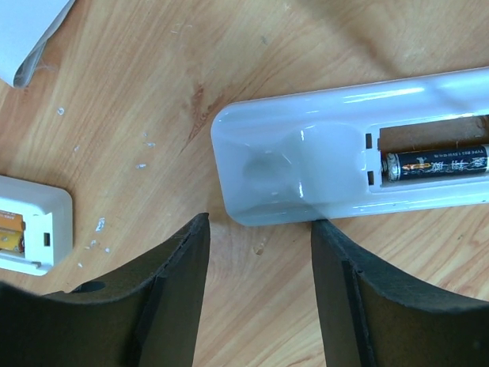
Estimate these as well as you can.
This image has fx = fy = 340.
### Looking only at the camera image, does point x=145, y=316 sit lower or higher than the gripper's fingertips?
lower

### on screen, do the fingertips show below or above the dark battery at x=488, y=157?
below

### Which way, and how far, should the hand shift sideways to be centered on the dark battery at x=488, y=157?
right 0.079 m

